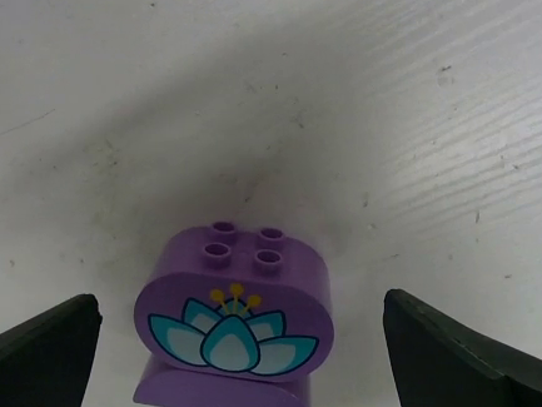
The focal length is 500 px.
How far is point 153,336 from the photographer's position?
15.5cm

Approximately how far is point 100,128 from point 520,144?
13.3cm

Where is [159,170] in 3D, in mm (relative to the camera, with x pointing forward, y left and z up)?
(167, 37, 11)

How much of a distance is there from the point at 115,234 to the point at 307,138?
0.077 m

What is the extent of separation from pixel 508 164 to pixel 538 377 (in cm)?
9.6

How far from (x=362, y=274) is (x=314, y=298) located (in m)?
0.037

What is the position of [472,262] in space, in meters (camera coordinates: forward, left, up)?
(0.174, -0.071, -0.021)

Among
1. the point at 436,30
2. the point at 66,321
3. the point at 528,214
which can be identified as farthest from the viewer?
the point at 528,214

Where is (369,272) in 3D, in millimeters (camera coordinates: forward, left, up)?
(178, -35, -25)

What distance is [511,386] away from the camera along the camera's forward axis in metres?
0.075

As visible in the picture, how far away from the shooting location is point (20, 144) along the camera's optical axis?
16.5 cm

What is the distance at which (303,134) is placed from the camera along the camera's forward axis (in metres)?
0.159

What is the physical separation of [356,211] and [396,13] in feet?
0.203

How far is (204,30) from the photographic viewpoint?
0.487 ft

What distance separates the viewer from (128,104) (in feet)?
0.519

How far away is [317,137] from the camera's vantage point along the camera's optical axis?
0.159 m

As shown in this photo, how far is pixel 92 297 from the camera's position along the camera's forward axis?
0.143 meters

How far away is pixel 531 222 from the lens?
0.548 feet

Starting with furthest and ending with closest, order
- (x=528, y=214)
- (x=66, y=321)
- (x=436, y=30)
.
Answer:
1. (x=528, y=214)
2. (x=436, y=30)
3. (x=66, y=321)

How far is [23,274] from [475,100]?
17.1 centimetres

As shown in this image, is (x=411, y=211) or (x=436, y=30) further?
(x=411, y=211)

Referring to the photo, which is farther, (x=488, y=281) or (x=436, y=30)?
(x=488, y=281)
